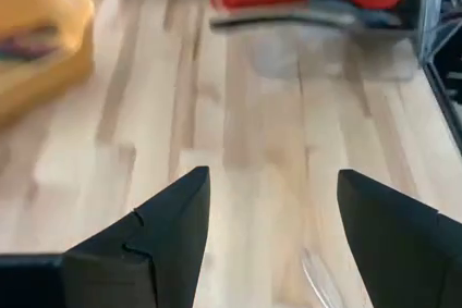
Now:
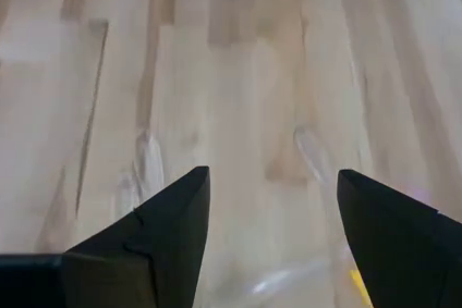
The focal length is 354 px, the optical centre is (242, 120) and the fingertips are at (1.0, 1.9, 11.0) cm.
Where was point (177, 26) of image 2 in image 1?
[195, 150]
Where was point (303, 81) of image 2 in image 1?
[307, 205]
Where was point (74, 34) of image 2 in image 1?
[106, 158]
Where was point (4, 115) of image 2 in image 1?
[38, 236]
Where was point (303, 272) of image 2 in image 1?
out of view
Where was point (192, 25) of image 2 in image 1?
[209, 150]
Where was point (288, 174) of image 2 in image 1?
[294, 299]
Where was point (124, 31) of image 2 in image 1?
[150, 155]
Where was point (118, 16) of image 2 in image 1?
[144, 142]
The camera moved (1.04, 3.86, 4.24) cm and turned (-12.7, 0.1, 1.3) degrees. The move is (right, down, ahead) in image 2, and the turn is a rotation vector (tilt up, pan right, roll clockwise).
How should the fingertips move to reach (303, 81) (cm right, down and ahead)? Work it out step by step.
In image 1: (307, 205)
Lens distortion: small
With the camera's turn undone = (307, 205) rotated by (12.7, -0.1, -1.3) degrees = (306, 124)
Disparity in y = 124 - 81 = 43 px
Pixels from centre = 124 - 120 = 4 px
Depth = (focal length * move down - pixels from centre * move ahead) / disparity = (354 * 3.86 - 4 * 4.24) / 43 = (1366.44 - 16.96) / 43 = 1349.48 / 43 = 31.4 cm
Right of the camera = (x - centre x) * depth / focal length = (303 - 242) * 31.4 / 354 = 5.4 cm
Down from the camera = (y - centre y) * depth / focal length = (81 - 120) * 31.4 / 354 = -3.5 cm
From the fingertips = (right, down, depth) - fingertips = (5.4, -3.5, 31.4) - (1.0, 1.9, 11.0) = (4.4, -5.4, 20.4) cm
Between the fingers? no
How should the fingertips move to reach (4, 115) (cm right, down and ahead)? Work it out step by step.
In image 1: (38, 236)
Lens distortion: small
With the camera's turn undone = (38, 236) rotated by (12.7, -0.1, -1.3) degrees = (48, 158)
Disparity in x = 48 - 4 = 44 px
Pixels from centre = 48 - 242 = -194 px
Depth = (focal length * move right - pixels from centre * move ahead) / disparity = (354 * 1.04 - (-194) * 4.24) / 44 = (368.16 - (-822.56)) / 44 = 1190.72 / 44 = 27.1 cm
Right of the camera ~ -18.5 cm
Down from the camera ~ -0.4 cm
From the fingertips = (right, down, depth) - fingertips = (-18.5, -0.4, 27.1) - (1.0, 1.9, 11.0) = (-19.5, -2.3, 16.1) cm
Between the fingers? no
